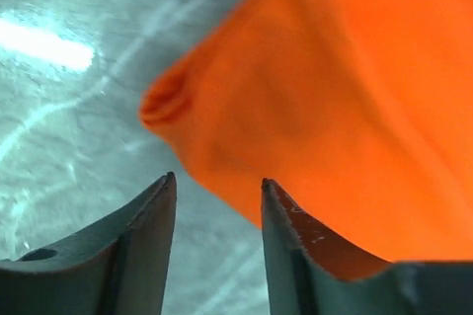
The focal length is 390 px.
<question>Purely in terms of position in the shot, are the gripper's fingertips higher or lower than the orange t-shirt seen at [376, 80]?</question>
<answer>lower</answer>
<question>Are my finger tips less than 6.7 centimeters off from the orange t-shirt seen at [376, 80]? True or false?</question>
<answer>false</answer>
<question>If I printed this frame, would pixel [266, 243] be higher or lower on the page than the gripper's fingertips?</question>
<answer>lower</answer>
